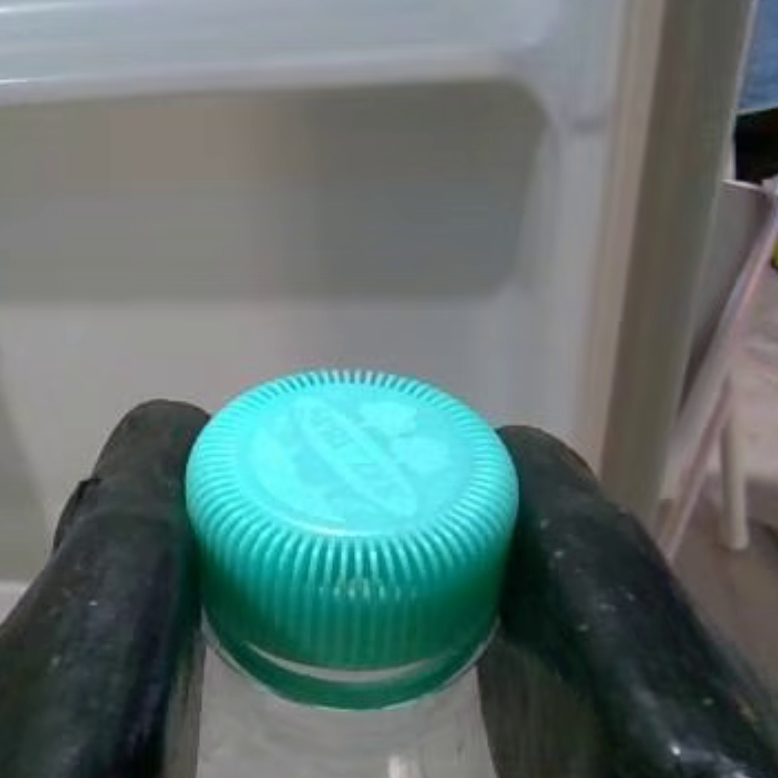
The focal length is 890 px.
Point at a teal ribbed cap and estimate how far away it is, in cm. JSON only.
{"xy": [351, 495], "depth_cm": 7.6}
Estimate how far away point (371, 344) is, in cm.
36.7
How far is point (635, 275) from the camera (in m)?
0.294
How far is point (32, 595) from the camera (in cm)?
6.7
